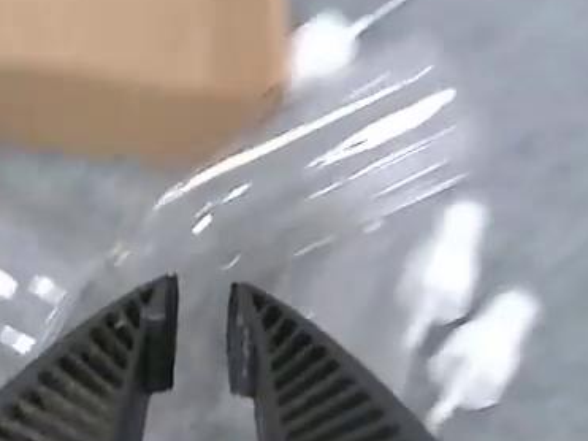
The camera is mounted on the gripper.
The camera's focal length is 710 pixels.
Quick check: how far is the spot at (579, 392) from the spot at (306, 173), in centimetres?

12 centimeters

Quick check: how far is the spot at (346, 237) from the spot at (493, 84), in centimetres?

9 centimeters

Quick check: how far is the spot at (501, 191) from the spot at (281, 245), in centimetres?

9 centimeters

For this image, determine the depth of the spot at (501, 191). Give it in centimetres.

27 centimeters

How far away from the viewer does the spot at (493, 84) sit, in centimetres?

29 centimeters

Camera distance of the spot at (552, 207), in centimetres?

28 centimeters

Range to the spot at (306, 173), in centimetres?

26 centimeters

